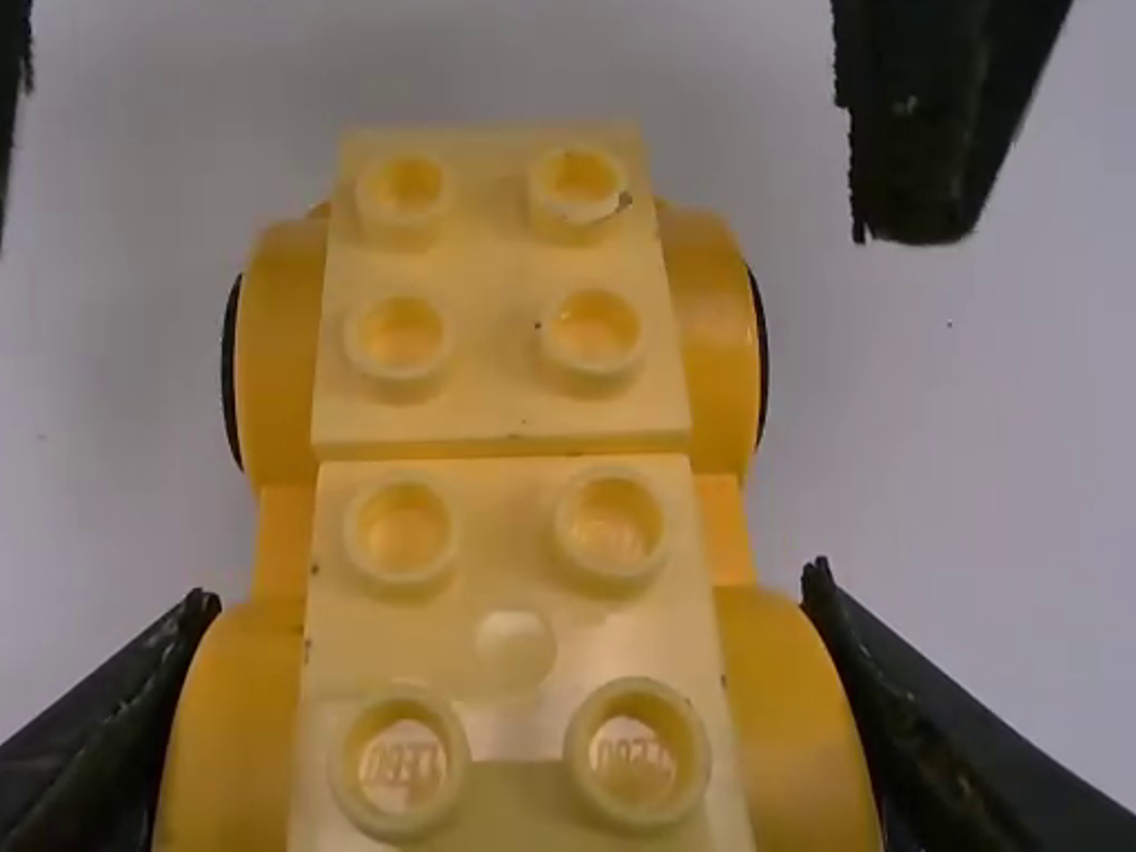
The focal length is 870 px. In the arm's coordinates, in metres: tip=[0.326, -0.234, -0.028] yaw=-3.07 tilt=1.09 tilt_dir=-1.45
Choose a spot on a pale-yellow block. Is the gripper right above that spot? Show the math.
Pale-yellow block: at (515, 668)
Going straight down, the gripper lands at: (487, 642)
Error right in the picture ≈ 0.004 m
Error up in the picture ≈ -0.010 m
Picture right, in the arm's axes = (cos(yaw), sin(yaw)) = (cos(-3.07), sin(-3.07)) = (-0.997, -0.072)
Picture up, in the arm's axes = (-sin(yaw), cos(yaw)) = (0.072, -0.997)
Move = error right · picture right + error up · picture up = 0.004 · (-0.997, -0.072) + (-0.010) · (0.072, -0.997) = (-0.005, 0.010) m
Target = tip + move = (0.326, -0.234) + (-0.005, 0.010) = (0.321, -0.224) m
Length of the move = √((-0.005)² + 0.010²) = 0.011 m
Lined up (within 0.02 m)? 0.011 < 0.02, so yes
